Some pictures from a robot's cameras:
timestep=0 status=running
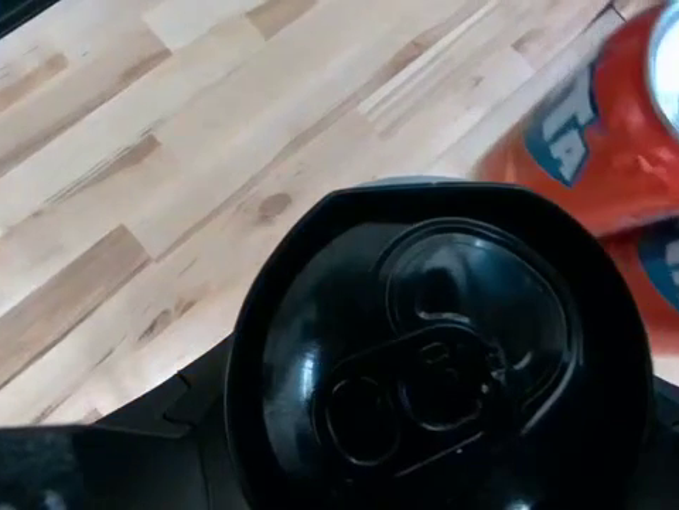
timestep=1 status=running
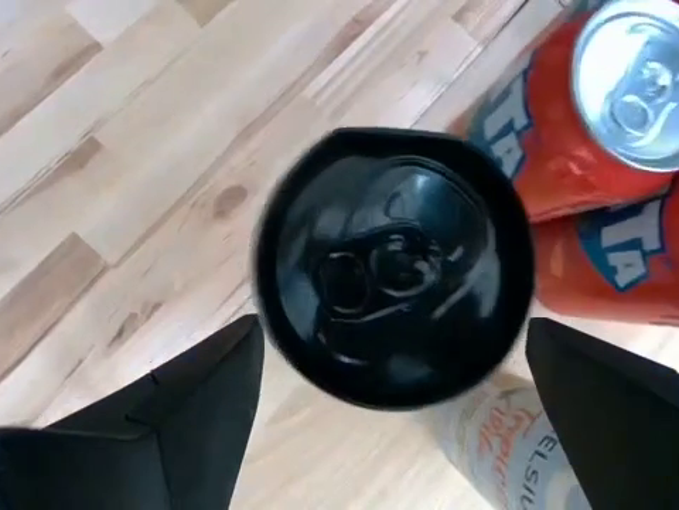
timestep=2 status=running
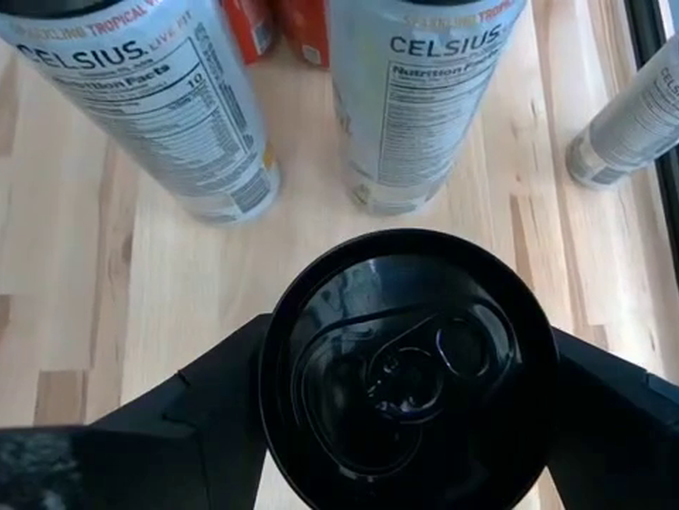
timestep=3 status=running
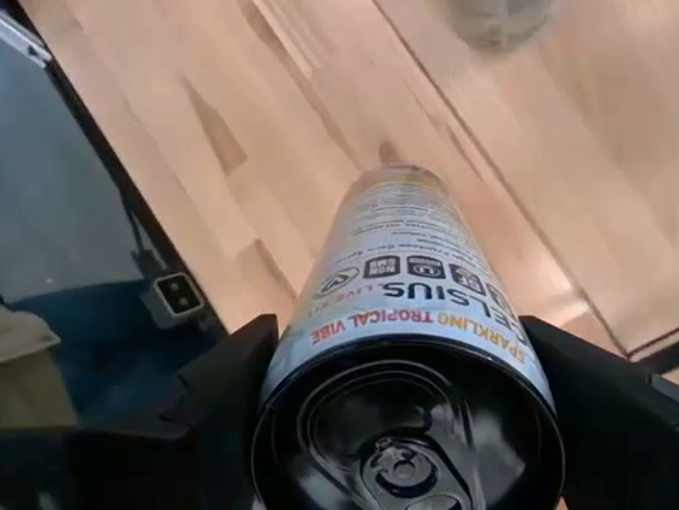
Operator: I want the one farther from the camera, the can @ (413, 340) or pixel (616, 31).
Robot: That's pixel (616, 31).
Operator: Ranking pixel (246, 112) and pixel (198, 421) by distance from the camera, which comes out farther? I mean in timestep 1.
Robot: Pixel (246, 112).
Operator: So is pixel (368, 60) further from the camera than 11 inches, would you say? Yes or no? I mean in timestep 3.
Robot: Yes.
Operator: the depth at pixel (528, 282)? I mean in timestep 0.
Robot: Somewhere near 2.7 inches.
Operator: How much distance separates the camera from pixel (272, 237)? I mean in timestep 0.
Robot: Somewhere near 14.9 inches.
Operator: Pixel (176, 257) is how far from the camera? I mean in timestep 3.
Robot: Approximately 20.2 inches.
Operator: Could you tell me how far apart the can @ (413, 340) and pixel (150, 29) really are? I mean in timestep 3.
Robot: Around 20.6 inches.
